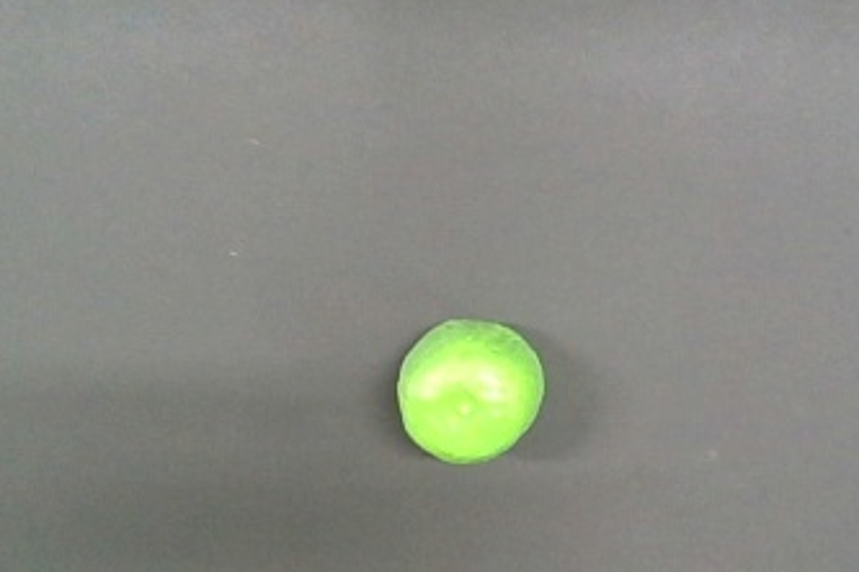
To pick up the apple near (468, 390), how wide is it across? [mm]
About 76 mm, judging by the image.
